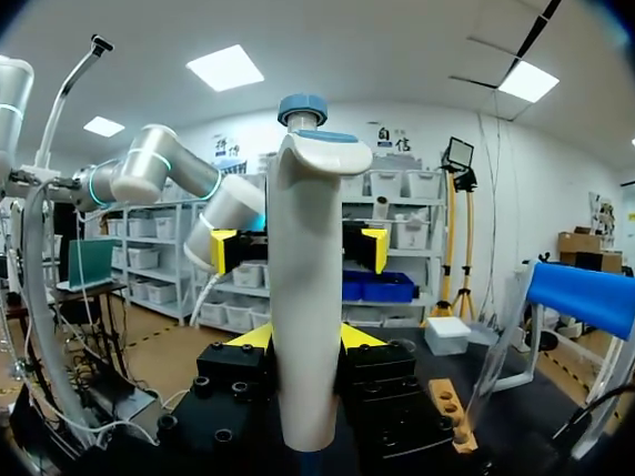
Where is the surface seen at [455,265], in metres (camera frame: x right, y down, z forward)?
(1.447, 0.285, 2.135)

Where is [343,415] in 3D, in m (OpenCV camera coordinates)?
(0.047, 0.298, 0.310)

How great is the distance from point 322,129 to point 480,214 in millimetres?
1999

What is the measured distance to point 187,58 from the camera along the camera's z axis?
1.411 m

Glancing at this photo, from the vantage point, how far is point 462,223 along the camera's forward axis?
2129 mm

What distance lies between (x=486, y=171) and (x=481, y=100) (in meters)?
0.847

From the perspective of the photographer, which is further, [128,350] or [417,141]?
[417,141]

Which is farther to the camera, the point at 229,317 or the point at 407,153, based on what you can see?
the point at 407,153

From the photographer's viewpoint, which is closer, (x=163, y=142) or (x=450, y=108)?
(x=163, y=142)

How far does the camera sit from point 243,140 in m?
2.617

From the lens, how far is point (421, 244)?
1.786 metres

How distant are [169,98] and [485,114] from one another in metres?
3.878

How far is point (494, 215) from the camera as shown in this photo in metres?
2.076

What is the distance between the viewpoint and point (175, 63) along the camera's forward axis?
4.735 feet

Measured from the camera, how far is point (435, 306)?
1677 millimetres

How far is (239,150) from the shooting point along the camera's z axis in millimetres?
2628

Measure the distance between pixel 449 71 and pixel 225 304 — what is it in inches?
124.48

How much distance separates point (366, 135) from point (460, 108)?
4.247ft

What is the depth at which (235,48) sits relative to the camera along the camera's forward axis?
1401 mm

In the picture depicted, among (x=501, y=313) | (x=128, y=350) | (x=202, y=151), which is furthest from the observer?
(x=202, y=151)

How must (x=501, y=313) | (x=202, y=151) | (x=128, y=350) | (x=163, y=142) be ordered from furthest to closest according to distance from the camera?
(x=202, y=151)
(x=501, y=313)
(x=128, y=350)
(x=163, y=142)

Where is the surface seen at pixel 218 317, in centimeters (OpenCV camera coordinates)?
(-97.2, 78.8, 206.5)

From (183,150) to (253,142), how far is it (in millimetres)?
2330
